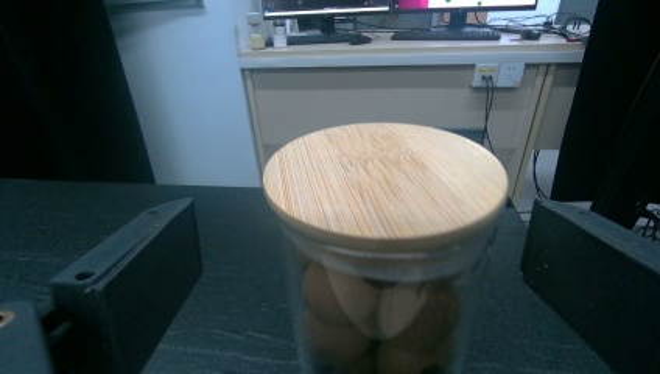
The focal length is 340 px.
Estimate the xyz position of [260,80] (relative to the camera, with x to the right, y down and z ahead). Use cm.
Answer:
(-29.5, -45.6, 144.9)

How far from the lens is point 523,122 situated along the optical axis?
1365 mm

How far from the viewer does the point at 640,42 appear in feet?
3.236

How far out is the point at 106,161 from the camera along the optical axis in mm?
1481

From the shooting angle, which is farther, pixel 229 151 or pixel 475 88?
pixel 229 151

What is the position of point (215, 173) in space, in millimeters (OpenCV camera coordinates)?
(-574, -65, 1705)

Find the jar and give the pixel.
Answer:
(385, 183)

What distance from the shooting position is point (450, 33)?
1398 mm

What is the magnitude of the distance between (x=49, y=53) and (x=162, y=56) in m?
0.384

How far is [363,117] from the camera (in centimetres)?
145.2

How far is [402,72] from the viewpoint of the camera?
1.342 m

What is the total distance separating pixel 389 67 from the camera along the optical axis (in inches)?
52.80

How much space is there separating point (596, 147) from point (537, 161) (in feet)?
0.925

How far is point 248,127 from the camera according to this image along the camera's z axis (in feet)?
5.103

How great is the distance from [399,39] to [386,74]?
194 millimetres

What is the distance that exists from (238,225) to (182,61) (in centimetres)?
143.7

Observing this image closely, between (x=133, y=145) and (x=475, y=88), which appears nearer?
(x=475, y=88)

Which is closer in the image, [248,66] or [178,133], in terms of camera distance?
[248,66]
